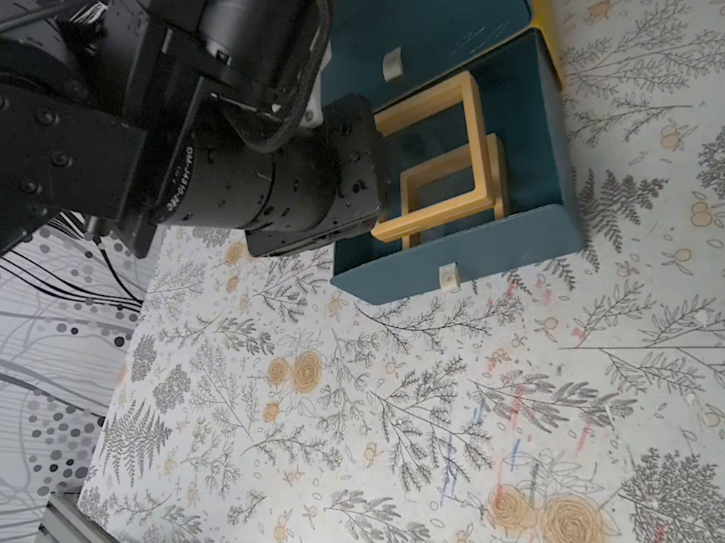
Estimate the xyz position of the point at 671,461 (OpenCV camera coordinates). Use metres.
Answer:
(0.181, 0.105, 0.290)

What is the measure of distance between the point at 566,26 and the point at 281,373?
39.0 cm

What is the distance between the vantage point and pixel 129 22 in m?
0.204

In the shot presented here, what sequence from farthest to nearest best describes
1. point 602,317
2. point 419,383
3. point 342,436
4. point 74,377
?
point 74,377 > point 342,436 > point 419,383 > point 602,317

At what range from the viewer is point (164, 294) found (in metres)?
0.685

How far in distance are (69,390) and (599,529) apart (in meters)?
0.712

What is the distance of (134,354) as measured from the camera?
0.681 metres

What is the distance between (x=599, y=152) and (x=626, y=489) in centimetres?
22.4

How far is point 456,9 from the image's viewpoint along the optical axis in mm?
353

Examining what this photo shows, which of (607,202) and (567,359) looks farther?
(607,202)

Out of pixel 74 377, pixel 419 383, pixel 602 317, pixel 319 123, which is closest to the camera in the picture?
pixel 319 123

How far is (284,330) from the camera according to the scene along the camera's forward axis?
520 millimetres

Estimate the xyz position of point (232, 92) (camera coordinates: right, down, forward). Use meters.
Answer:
(-0.058, -0.072, 0.225)

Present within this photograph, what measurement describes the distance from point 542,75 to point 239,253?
388 mm

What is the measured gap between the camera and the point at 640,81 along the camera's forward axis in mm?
387

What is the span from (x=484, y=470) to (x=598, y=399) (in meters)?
0.090

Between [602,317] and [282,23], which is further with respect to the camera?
[602,317]

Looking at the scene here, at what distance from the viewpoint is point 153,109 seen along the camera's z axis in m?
0.212

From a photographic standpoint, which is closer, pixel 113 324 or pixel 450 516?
pixel 450 516

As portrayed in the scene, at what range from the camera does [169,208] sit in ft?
0.741

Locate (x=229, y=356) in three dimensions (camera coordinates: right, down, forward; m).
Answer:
(-0.153, 0.093, 0.558)

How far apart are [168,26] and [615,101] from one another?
12.90 inches

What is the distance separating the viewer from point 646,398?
0.309 metres
